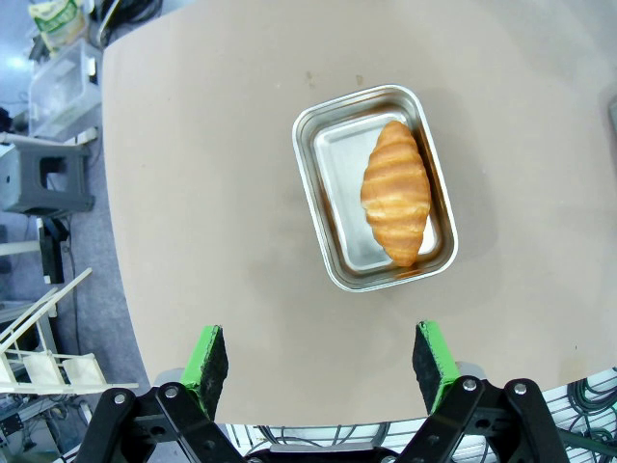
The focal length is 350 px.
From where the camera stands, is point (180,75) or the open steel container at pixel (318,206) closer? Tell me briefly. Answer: It's the open steel container at pixel (318,206).
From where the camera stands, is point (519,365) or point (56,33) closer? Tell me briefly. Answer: It's point (519,365).
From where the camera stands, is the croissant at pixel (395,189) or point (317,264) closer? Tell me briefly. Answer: It's the croissant at pixel (395,189).
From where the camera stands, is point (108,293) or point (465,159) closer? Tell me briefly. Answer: It's point (465,159).
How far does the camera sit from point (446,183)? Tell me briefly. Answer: Around 35.3 cm.
